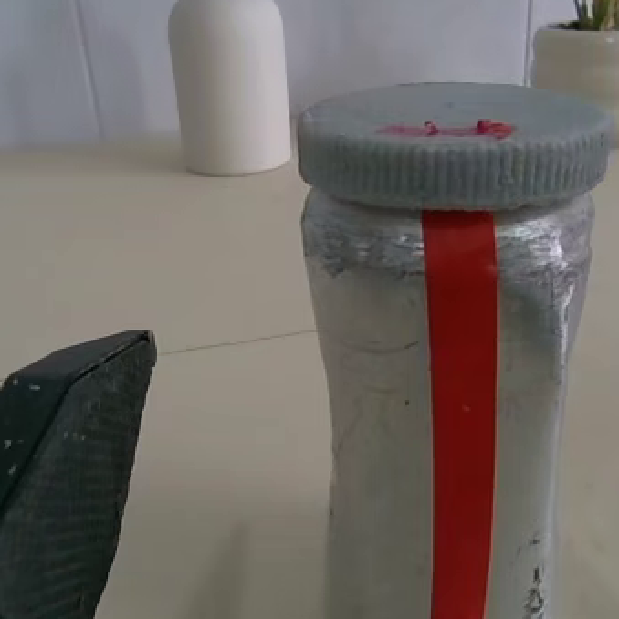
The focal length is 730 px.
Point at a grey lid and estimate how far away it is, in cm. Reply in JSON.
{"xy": [360, 148], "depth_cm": 9.7}
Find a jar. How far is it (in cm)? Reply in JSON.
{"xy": [450, 212], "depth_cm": 9.8}
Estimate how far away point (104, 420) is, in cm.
8.1
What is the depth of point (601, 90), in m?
0.516
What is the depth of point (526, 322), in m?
0.102
